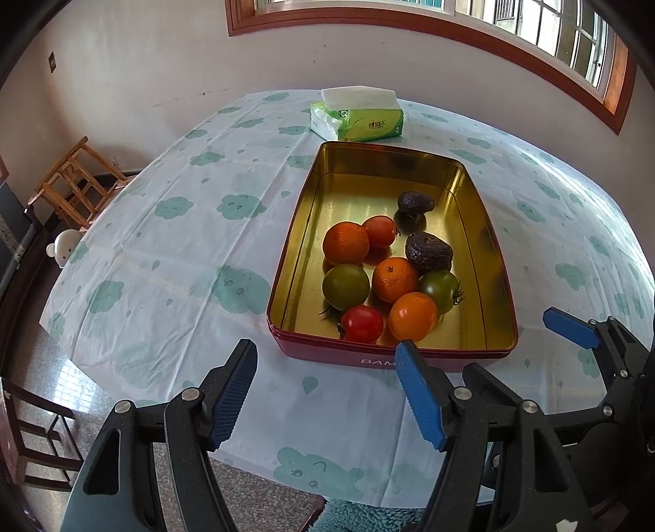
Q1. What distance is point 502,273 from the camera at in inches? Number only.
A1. 6.6

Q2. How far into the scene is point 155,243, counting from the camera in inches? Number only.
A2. 9.9

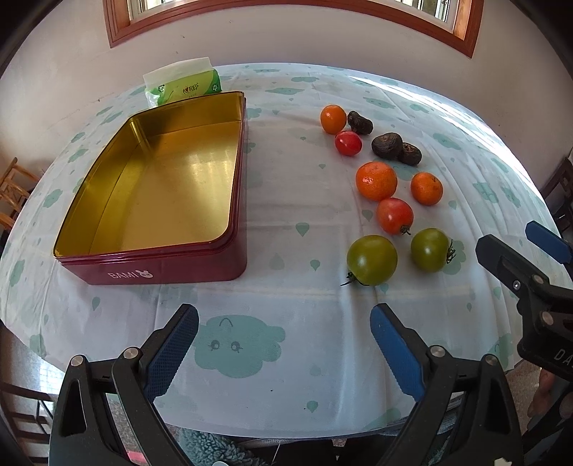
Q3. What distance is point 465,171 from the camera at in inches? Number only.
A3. 9.7

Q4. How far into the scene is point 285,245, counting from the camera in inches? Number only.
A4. 6.9

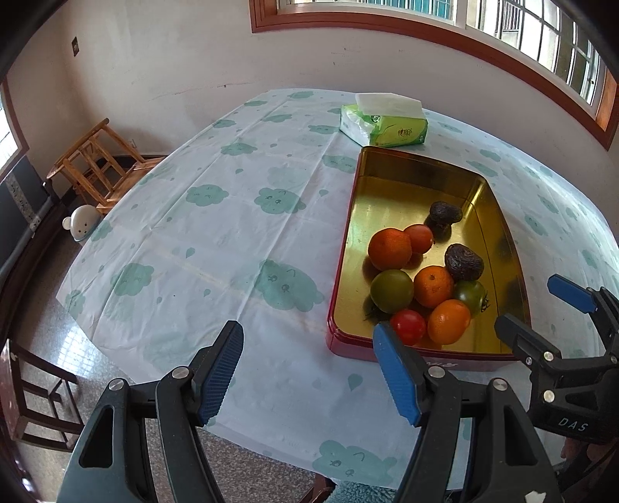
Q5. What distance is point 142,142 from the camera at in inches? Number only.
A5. 51.5

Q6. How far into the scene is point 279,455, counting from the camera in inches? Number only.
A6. 5.4

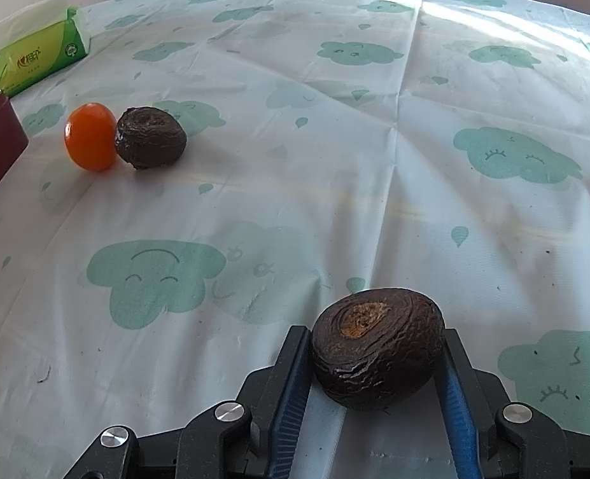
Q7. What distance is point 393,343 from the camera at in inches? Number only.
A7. 3.8

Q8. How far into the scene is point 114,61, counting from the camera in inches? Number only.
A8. 13.2

